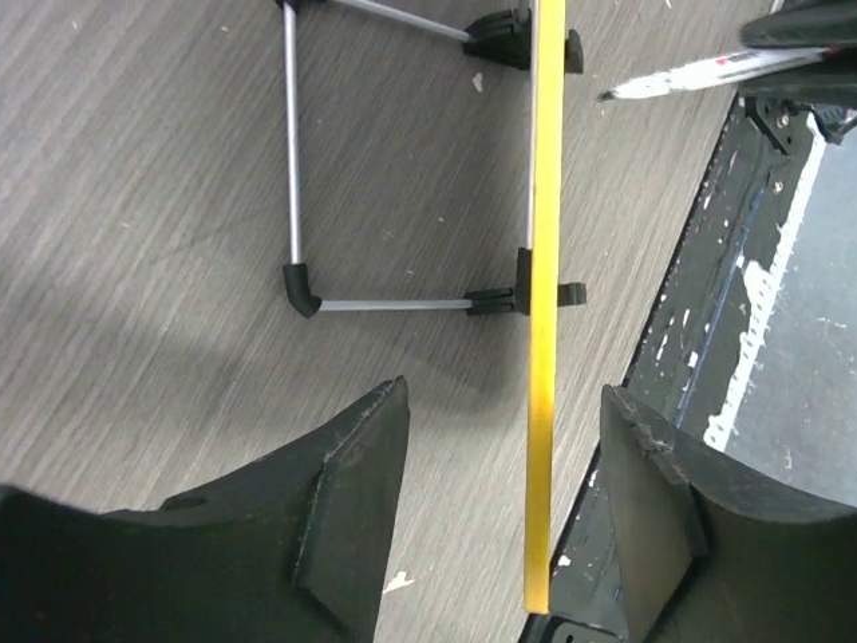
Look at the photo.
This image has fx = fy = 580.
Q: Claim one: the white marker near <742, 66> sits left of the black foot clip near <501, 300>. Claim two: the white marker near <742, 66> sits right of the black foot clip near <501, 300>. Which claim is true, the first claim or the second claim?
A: the second claim
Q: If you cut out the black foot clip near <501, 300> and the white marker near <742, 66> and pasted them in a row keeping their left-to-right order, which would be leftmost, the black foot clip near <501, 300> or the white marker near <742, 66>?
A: the black foot clip
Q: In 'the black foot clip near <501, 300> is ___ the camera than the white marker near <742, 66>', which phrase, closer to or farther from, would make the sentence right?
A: farther from
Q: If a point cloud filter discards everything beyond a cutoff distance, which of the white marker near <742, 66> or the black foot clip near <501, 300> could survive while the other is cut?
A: the white marker
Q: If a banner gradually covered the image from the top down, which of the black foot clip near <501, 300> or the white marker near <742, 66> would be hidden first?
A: the white marker
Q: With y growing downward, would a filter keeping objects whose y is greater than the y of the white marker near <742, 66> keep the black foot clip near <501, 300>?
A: yes
